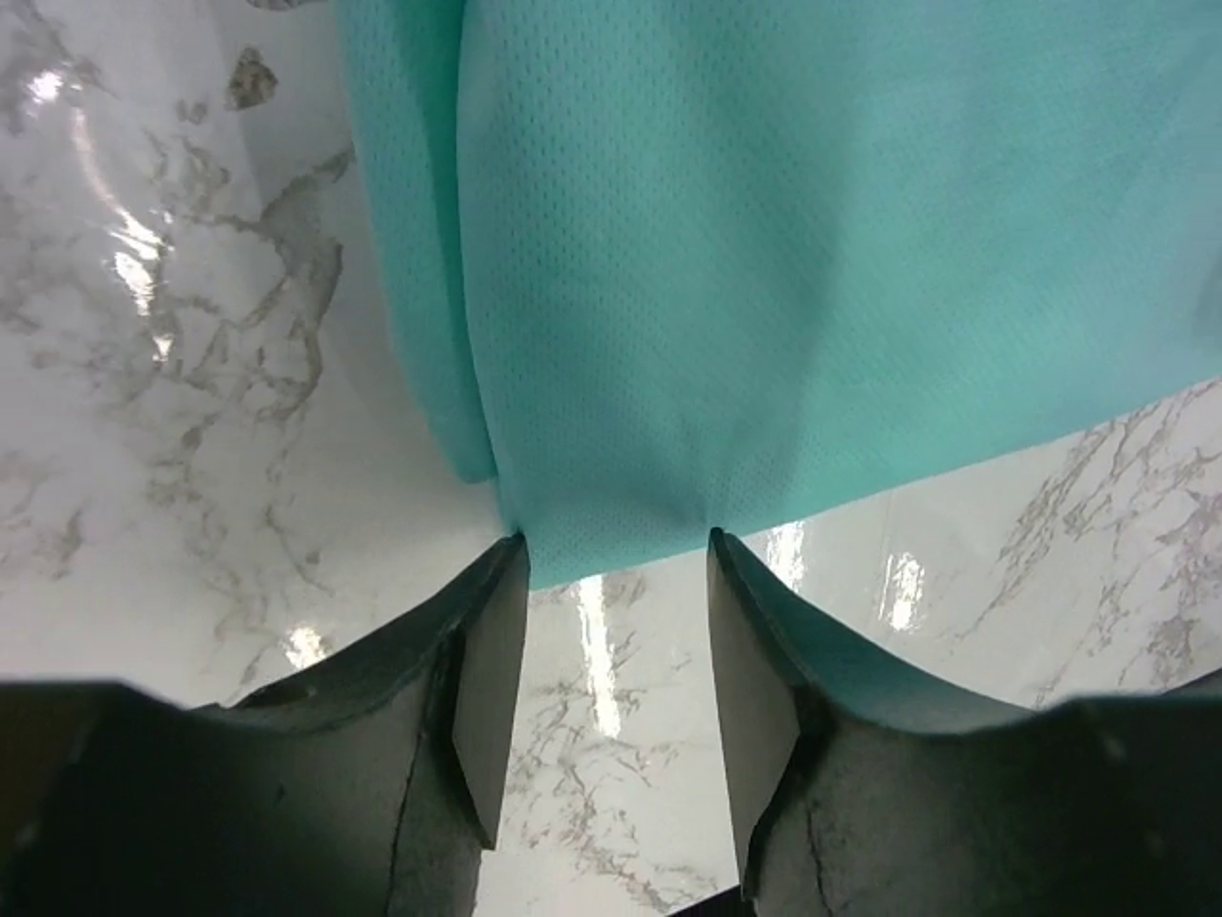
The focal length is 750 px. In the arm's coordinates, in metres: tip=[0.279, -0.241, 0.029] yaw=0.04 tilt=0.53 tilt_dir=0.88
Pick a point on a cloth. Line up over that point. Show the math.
Cloth: at (745, 266)
Where the gripper would land: (591, 521)
Error right in the picture ~ 0.030 m
Error up in the picture ~ 0.053 m
Picture right, in the arm's axes = (cos(yaw), sin(yaw)) = (cos(0.04), sin(0.04)) = (0.999, 0.040)
Picture up, in the arm's axes = (-sin(yaw), cos(yaw)) = (-0.040, 0.999)
Move = error right * picture right + error up * picture up = 0.030 * (0.999, 0.040) + 0.053 * (-0.040, 0.999) = (0.028, 0.054) m
Goal = tip + move = (0.279, -0.241) + (0.028, 0.054) = (0.307, -0.187) m
Distance to move = sqrt(0.028**2 + 0.054**2) = 0.061 m
Lined up already (within 0.02 m)? 0.061 >= 0.02, so no
